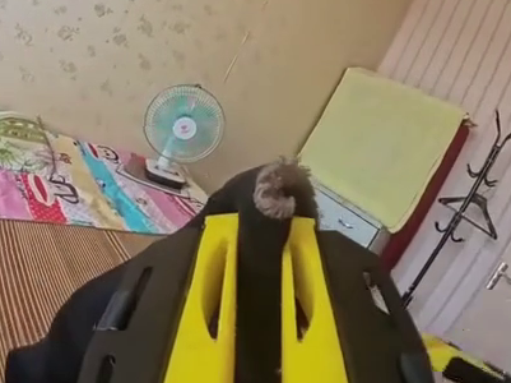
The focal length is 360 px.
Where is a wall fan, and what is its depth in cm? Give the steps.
Position in the image: (184, 125)
Edges: (145, 122), (213, 150)
Span in pixels = sqrt((213 - 145)^2 + (150 - 122)^2) = 74 px
Actual span: about 37.8 cm
Distance from the camera = focal length * actual span / span in pixels = 360 * 37.8 / 74 = 183.9 cm
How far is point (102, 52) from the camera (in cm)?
158.7
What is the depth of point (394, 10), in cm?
258.2
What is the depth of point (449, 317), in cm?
239.3
